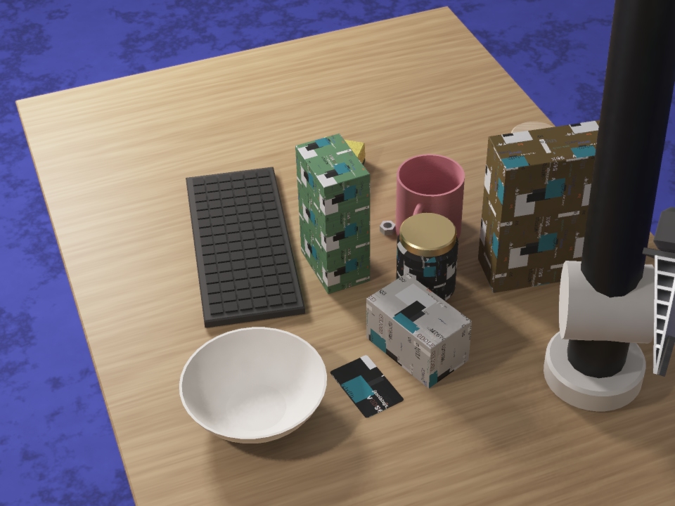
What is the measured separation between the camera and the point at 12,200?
2706 mm

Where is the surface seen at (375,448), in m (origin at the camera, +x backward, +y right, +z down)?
(-1.299, 0.044, 0.225)

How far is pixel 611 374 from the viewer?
132.3 centimetres

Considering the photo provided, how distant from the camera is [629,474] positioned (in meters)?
1.26

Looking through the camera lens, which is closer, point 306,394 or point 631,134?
point 631,134

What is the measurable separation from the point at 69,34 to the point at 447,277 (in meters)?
2.14

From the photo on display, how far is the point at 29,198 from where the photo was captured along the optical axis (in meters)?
2.71

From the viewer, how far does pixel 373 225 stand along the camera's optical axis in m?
1.59

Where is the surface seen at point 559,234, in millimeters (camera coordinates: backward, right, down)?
(-1436, 282, -24)

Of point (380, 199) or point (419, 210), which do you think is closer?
point (419, 210)

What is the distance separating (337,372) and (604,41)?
207.6 cm

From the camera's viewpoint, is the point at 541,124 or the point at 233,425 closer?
the point at 233,425

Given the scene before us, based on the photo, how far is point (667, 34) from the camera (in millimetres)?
1087

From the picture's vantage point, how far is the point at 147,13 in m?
3.34

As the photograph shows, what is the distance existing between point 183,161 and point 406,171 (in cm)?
36.4

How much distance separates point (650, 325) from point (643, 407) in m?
0.14

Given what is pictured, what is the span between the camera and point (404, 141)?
1.73 m

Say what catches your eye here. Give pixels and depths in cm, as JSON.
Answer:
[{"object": "card", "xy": [366, 386], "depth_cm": 136.8}, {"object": "box", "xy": [334, 212], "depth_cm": 139.8}]
